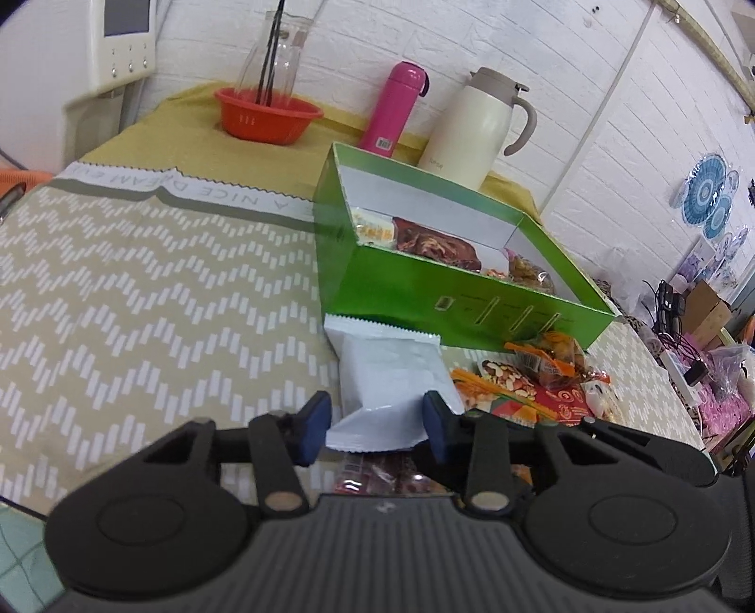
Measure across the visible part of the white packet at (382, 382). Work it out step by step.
True span ~ 5.6 cm
Edges: (340, 383), (452, 381)
Apparent span = sqrt((452 - 340)**2 + (383 - 381)**2) = 112 px
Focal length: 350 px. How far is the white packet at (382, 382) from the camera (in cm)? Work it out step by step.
Distance = focal length * true span / apparent span = 350 * 5.6 / 112 = 17.5 cm
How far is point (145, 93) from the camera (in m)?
0.455
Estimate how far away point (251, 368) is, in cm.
18.5
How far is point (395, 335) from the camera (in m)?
0.219
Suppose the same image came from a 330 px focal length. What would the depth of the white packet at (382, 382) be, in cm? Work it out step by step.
Distance = focal length * true span / apparent span = 330 * 5.6 / 112 = 16.5 cm
